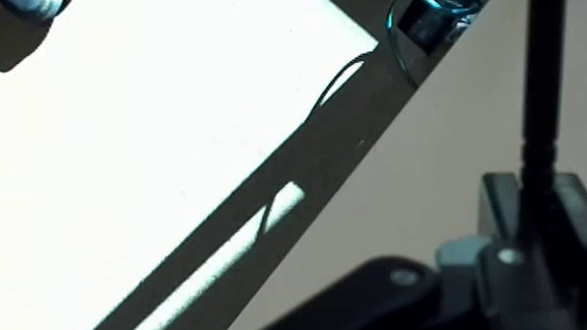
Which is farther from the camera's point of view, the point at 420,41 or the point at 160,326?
the point at 160,326

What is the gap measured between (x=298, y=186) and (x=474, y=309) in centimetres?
126.4

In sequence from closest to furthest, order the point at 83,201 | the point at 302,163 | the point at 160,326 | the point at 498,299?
the point at 498,299 < the point at 302,163 < the point at 160,326 < the point at 83,201

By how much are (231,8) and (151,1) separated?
20.0 centimetres

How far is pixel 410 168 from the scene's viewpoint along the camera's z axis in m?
0.332

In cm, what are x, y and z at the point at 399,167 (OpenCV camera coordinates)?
(4.7, 0.1, 33.5)

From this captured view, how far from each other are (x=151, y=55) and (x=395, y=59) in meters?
0.546

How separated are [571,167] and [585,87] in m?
0.032

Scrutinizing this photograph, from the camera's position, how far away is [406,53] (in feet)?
4.164

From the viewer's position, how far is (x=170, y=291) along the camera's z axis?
153.6cm

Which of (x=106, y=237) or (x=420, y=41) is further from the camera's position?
(x=106, y=237)

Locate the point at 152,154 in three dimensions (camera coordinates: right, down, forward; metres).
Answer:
(-0.277, -0.021, 1.572)

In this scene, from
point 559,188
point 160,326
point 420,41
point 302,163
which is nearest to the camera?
point 559,188

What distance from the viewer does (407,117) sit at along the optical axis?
33.5 cm

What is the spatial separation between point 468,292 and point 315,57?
4.167 feet

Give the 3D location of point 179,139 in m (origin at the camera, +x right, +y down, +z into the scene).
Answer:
(-0.220, -0.051, 1.537)

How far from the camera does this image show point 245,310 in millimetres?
368

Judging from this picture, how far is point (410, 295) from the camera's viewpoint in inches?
4.54

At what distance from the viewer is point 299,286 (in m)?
0.356

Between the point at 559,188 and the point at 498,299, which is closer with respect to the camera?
the point at 498,299

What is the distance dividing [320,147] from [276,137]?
9.6 cm

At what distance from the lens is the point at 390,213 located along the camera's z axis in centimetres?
33.5

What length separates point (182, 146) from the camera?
1532 mm
